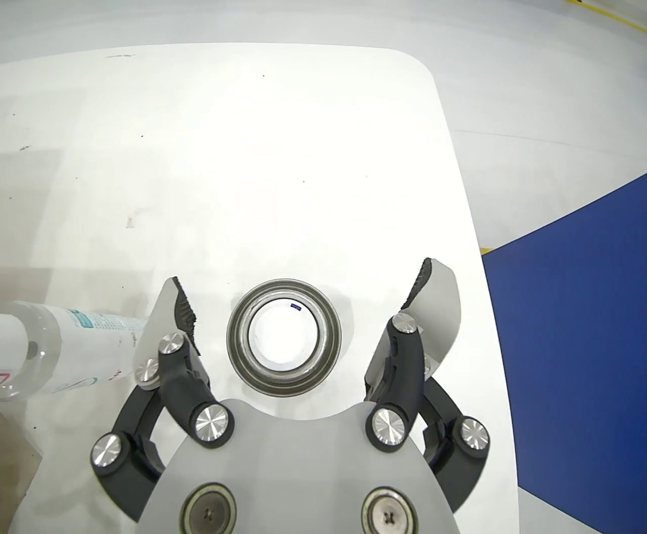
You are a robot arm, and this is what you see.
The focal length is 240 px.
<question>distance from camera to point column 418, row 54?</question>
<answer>1.257 metres</answer>
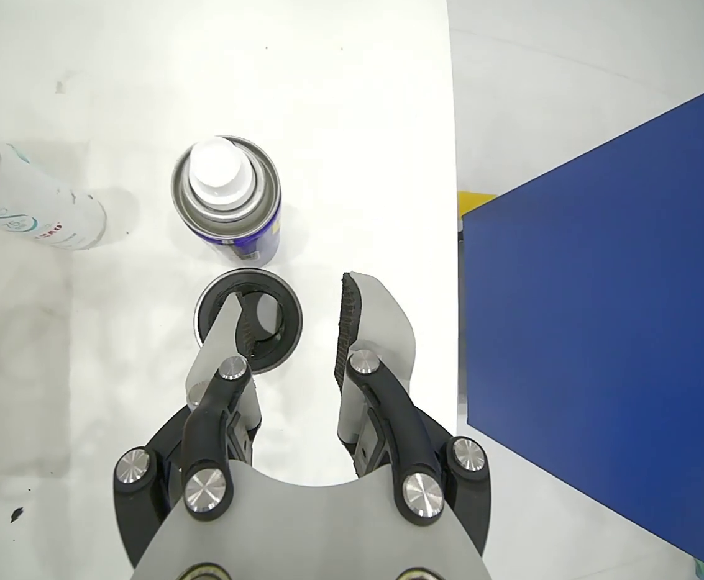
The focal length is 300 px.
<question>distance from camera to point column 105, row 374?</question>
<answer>0.181 metres</answer>
